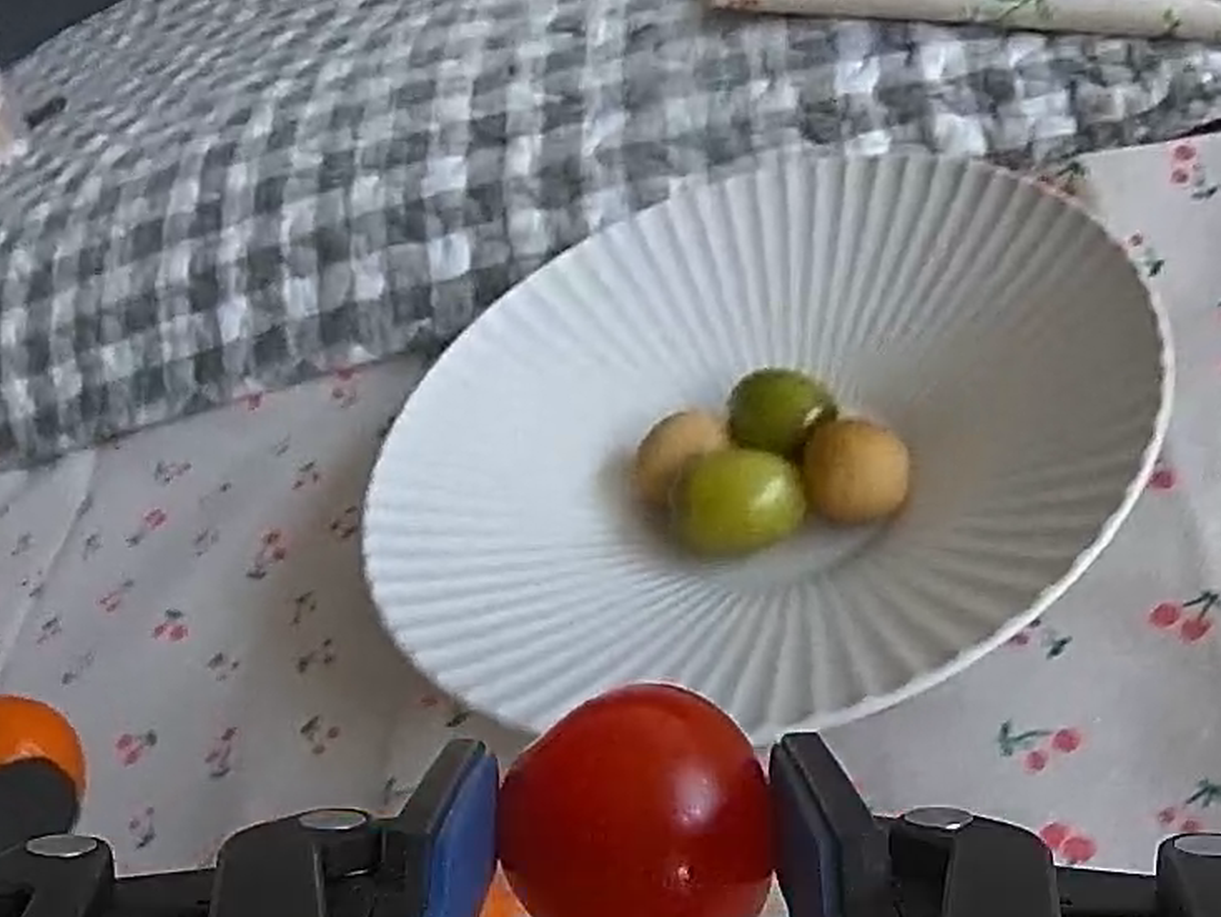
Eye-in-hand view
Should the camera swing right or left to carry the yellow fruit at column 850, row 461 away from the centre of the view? Left.
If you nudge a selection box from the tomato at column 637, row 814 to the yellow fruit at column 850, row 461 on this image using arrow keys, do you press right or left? Right.
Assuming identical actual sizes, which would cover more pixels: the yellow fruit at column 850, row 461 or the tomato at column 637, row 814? The tomato.
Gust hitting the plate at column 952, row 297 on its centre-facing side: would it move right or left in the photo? Right.
